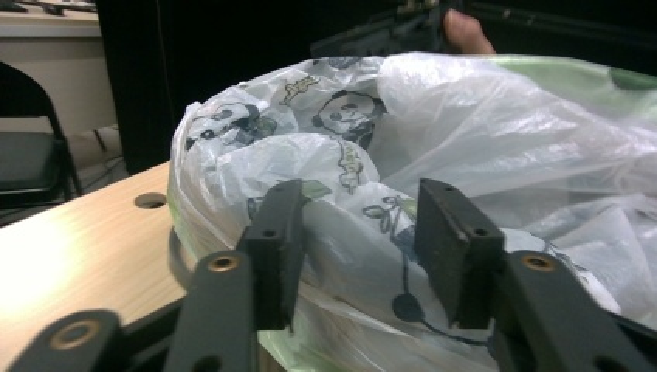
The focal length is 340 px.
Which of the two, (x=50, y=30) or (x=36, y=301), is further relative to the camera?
(x=50, y=30)

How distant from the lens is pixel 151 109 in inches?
58.64

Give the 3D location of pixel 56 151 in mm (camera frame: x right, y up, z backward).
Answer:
(-817, 105, -999)

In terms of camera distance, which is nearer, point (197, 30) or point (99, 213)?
point (99, 213)

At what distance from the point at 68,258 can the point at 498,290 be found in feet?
1.668

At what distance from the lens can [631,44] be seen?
0.923 meters

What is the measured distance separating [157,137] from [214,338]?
1.729 metres

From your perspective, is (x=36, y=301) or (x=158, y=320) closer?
(x=158, y=320)

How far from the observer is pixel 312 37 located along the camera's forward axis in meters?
1.265

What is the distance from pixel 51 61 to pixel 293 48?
99.1cm

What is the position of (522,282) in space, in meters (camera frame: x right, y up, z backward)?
(0.037, -0.018, -0.063)

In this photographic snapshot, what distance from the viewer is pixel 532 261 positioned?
7.0cm

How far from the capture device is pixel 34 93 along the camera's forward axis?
80.8 cm

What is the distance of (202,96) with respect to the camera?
5.230ft

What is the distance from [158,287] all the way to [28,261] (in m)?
0.161

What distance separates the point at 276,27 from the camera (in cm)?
131.2

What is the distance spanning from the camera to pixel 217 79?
1523mm

